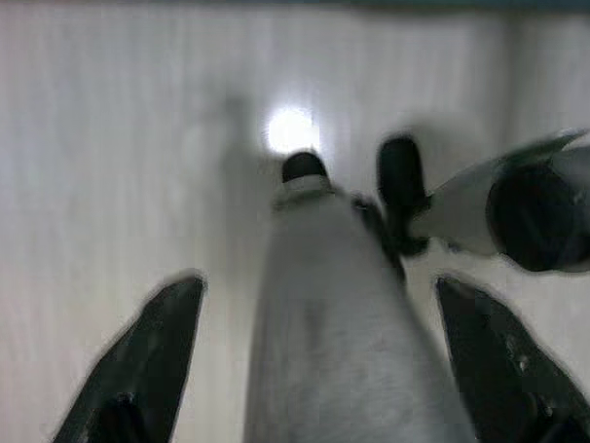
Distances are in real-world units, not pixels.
distance from the spot at (234, 34) to the spot at (205, 39) is roughly 39 millimeters
The direct distance between the spot at (100, 203) and the spot at (32, 46) works out to 230 millimeters.
From where the picture was taken, the spot at (100, 203) is about 596 millimeters away.
The z-distance from the camera to the spot at (234, 34) is 542 millimeters.
The spot at (542, 109) appears at a camera distance of 572 millimeters.
Seen from the camera, the spot at (32, 46) lies at a depth of 532 millimeters.
